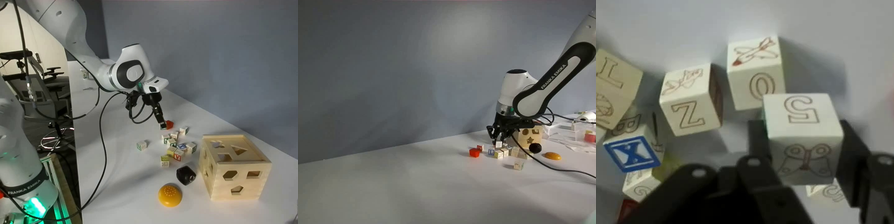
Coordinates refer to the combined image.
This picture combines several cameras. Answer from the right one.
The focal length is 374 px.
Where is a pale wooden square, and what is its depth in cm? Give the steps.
Location: (803, 115)
Opposite edges: (802, 93), (804, 185)
Apparent size = sqrt((804 - 802)**2 + (185 - 93)**2) = 92 px
True size ~ 4.1 cm
Distance from the camera = focal length * true size / apparent size = 374 * 4.1 / 92 = 16.7 cm
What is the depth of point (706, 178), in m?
0.117
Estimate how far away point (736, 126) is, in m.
0.271
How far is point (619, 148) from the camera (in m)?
0.244
